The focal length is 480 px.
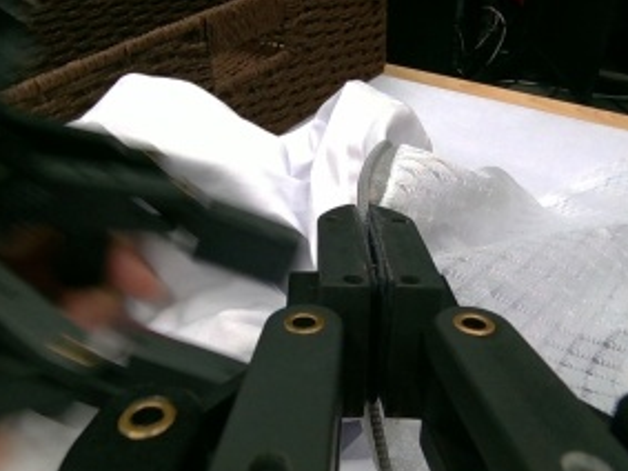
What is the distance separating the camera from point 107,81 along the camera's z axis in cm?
28.8

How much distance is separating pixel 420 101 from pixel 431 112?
0.088ft

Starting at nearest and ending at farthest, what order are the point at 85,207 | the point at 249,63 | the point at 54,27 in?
the point at 85,207 < the point at 249,63 < the point at 54,27

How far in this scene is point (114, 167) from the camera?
0.164 meters

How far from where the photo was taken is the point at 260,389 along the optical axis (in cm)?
5.9

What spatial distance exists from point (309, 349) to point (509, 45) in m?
1.967

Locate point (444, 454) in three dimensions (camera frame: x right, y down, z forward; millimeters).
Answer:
(19, 32, 71)

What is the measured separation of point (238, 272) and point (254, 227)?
1.9cm

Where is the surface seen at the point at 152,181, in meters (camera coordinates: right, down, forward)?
(-0.056, -0.019, 0.168)

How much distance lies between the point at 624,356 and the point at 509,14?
1803 millimetres

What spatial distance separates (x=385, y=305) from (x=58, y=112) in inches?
10.32

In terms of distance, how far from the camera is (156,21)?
55.9 centimetres

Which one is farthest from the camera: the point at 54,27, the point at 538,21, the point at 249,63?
the point at 538,21

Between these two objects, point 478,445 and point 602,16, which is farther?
point 602,16

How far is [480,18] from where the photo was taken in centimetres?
171.1

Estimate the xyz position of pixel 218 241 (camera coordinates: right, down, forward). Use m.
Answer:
(-0.035, 0.002, 0.177)

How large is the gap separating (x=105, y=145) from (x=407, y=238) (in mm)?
121

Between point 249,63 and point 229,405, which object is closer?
point 229,405

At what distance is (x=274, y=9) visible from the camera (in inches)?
14.30

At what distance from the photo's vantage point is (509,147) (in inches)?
14.62

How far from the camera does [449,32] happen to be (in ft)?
5.145

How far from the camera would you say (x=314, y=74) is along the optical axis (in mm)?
428

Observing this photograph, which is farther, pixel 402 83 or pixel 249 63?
pixel 402 83
